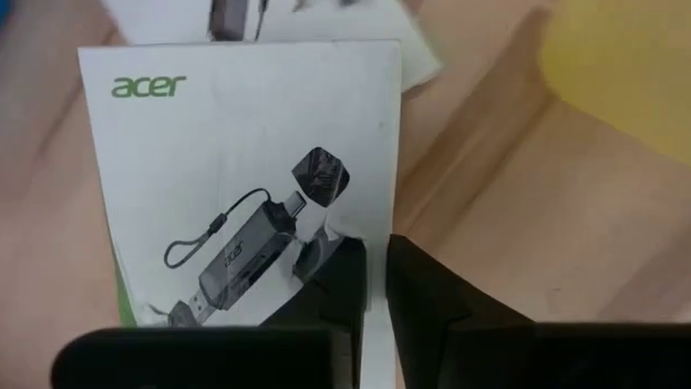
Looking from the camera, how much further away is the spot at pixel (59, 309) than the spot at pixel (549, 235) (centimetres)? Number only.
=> 3.5
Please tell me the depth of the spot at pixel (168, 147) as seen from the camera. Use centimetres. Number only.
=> 10.1
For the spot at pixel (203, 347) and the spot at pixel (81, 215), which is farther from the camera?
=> spot at pixel (81, 215)
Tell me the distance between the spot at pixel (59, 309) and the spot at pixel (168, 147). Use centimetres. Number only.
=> 11.1
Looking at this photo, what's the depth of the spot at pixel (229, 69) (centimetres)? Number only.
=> 9.6
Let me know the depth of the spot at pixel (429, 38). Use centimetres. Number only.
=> 12.0
